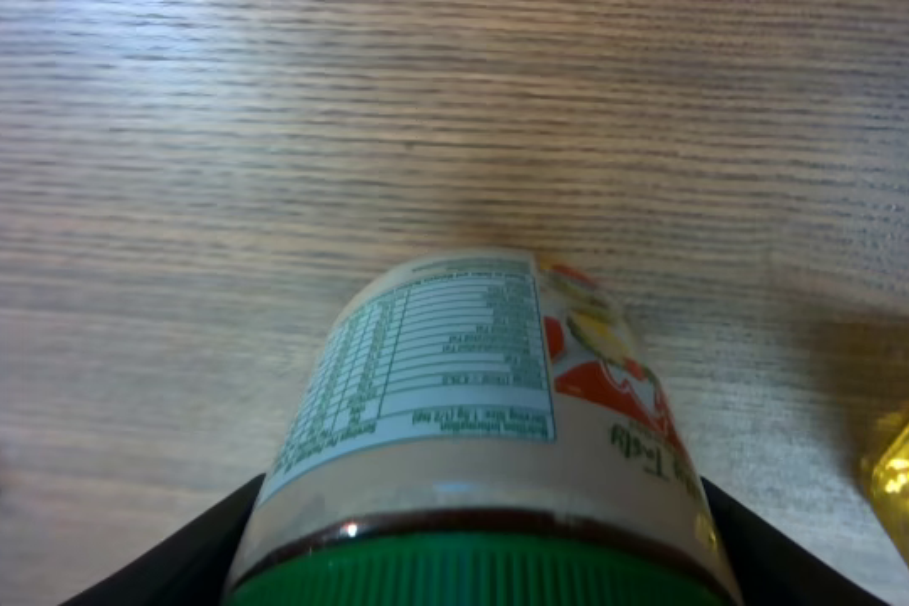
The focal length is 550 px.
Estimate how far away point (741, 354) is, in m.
0.145
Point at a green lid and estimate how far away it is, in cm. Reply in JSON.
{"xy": [431, 569], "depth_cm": 5.1}
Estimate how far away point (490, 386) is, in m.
0.069
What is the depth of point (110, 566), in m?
0.203
